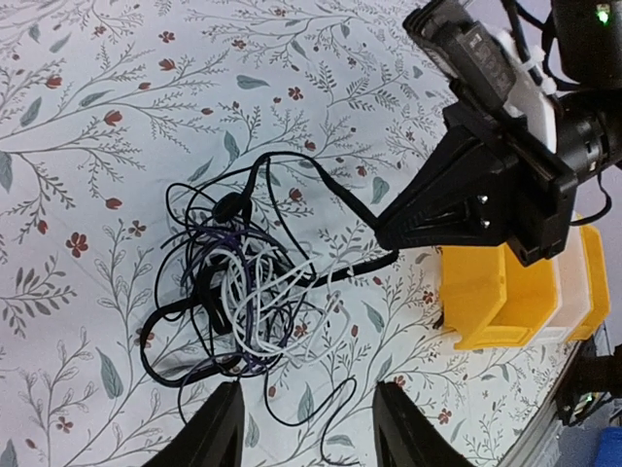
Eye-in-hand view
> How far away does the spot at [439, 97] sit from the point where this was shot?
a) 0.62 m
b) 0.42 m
b)
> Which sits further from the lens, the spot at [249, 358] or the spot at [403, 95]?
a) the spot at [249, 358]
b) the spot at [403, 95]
b)
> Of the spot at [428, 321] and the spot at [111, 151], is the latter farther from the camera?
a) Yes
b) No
b)
